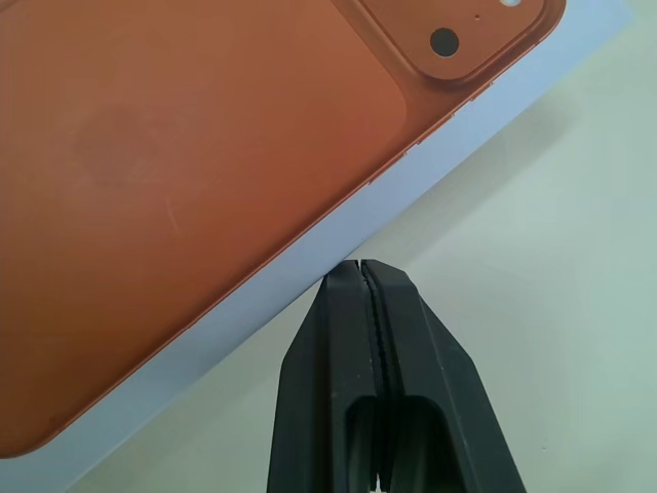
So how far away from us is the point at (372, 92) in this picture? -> ~10.1 cm
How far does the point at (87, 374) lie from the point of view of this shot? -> ~9.1 cm
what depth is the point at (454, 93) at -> ~10.1 cm
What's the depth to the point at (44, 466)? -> ~8.3 cm
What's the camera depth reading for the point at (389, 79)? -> ~10.1 cm
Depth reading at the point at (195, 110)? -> ~9.8 cm
